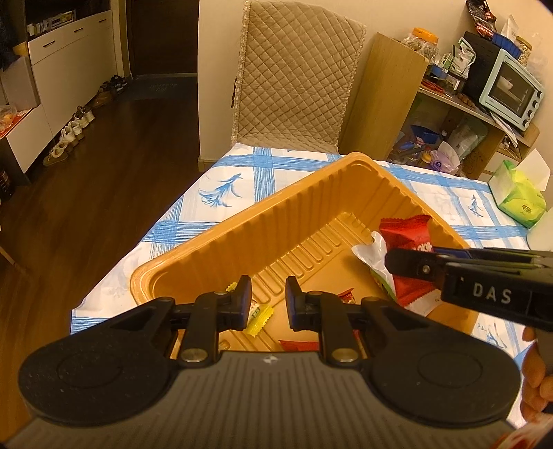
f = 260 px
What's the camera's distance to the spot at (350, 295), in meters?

0.220 meters.

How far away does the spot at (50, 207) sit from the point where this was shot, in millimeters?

1115 millimeters.

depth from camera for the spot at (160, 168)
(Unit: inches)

55.3 inches.

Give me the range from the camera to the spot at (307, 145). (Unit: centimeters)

97.1 centimeters.

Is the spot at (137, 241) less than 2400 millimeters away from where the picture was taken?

Yep.

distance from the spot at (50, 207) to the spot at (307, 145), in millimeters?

1473 millimeters.

